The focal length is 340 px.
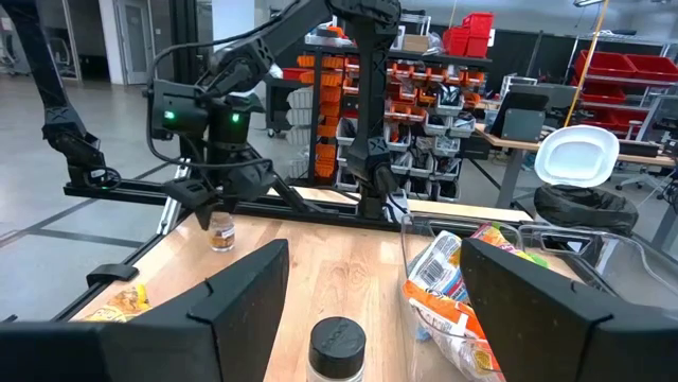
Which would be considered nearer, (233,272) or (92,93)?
(233,272)

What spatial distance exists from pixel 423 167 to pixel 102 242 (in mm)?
2163

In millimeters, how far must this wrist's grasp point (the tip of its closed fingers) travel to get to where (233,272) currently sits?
47

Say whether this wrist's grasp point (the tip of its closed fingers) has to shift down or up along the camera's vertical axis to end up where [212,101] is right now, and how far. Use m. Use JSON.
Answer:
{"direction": "up", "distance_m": 0.145}

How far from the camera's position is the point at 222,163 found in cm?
50.5

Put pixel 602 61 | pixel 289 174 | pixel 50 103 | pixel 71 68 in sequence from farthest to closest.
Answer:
pixel 71 68, pixel 602 61, pixel 289 174, pixel 50 103

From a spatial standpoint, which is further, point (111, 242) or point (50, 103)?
point (111, 242)

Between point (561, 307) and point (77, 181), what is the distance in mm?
873

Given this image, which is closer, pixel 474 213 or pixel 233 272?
pixel 233 272

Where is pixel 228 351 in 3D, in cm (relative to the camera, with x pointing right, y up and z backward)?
(-2.1, -2.9, -6.3)

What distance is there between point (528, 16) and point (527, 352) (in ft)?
18.49

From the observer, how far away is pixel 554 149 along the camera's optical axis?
6.467 ft

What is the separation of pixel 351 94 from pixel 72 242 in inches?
82.70

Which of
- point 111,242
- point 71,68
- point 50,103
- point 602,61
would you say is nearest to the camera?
point 50,103

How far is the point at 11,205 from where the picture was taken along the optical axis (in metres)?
2.49

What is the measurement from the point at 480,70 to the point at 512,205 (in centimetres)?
109.9

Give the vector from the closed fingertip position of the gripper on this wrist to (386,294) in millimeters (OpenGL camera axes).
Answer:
(54, -127, -389)

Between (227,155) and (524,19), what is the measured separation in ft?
17.53

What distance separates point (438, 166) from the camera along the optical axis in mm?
2366

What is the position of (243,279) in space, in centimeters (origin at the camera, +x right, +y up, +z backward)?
(-2.2, -1.9, -7.4)

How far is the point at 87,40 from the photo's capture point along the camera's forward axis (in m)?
5.40

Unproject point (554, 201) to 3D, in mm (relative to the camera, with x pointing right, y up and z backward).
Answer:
(1147, -37, -1832)

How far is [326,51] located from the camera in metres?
2.56

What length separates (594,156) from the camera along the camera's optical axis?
1944 millimetres

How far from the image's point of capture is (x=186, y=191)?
470 millimetres

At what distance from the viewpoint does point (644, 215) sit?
9.914ft

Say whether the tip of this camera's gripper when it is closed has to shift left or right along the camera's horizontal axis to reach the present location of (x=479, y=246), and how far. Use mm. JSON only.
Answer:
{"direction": "right", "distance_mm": 28}
